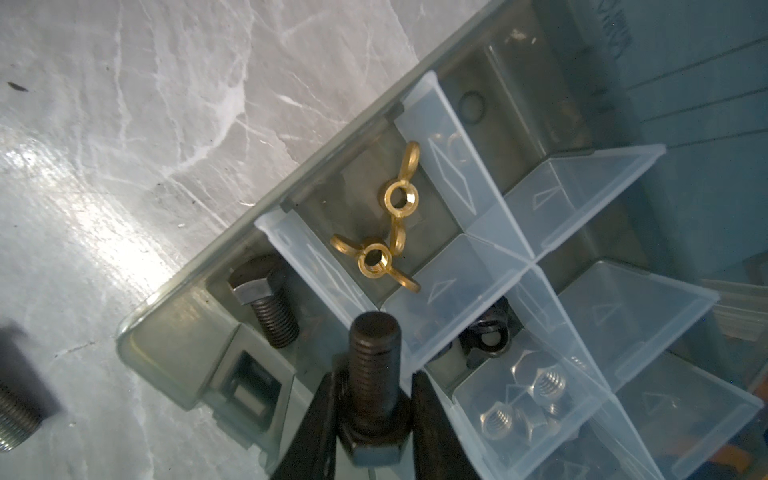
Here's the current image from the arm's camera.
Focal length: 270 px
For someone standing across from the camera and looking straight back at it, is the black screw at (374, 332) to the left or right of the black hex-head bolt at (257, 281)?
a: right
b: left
b
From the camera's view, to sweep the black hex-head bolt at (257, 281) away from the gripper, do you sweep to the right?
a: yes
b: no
b
